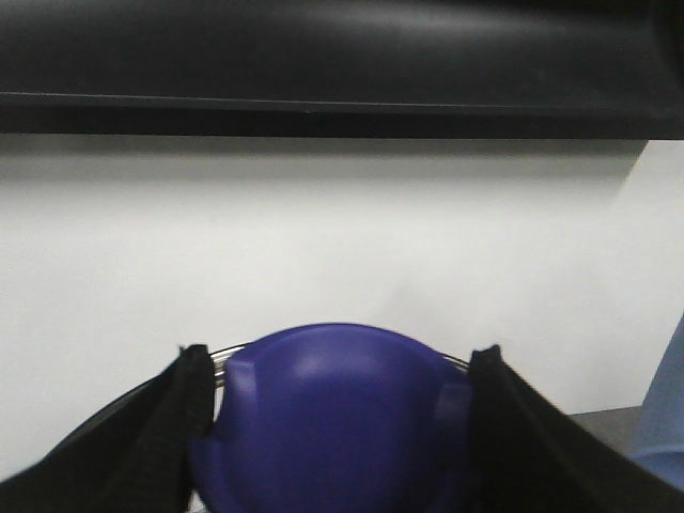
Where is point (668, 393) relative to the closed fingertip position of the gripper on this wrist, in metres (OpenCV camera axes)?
(0.125, 0.028, 0.088)

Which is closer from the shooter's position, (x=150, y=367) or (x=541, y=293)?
(x=150, y=367)

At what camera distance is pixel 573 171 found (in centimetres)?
44.8

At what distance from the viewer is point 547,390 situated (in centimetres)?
53.6

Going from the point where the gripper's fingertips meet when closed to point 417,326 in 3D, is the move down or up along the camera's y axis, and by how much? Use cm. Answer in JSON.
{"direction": "down", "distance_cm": 4.9}

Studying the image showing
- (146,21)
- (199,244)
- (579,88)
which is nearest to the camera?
(146,21)

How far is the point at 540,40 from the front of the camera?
1.164 feet

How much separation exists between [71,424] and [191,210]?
0.689ft

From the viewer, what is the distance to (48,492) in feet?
0.203

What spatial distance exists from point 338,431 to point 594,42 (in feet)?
1.162

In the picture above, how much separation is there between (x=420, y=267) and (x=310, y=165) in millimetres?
133

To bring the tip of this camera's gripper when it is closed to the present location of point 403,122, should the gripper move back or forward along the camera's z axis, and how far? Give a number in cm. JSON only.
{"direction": "forward", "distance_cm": 21.4}

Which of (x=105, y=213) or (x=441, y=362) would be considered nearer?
(x=441, y=362)

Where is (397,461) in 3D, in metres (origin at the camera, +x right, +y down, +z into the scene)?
(0.011, 0.046, 0.107)

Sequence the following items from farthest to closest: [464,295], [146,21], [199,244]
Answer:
[464,295]
[199,244]
[146,21]

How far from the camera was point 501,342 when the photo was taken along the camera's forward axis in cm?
50.0

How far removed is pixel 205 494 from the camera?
0.090 metres

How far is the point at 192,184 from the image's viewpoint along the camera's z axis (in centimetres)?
38.0

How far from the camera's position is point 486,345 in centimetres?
49.7

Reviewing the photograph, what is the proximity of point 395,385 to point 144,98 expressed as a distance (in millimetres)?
236

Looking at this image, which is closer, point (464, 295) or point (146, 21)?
point (146, 21)

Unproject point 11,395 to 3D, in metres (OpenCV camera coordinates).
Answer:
(-0.256, 0.124, 0.411)

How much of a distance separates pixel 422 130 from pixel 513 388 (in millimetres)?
264

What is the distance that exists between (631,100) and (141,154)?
1.120 ft

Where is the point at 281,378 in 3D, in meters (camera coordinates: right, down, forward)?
(-0.013, 0.031, 0.115)

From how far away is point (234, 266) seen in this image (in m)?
0.411

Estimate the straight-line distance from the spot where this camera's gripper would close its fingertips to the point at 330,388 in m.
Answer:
0.003
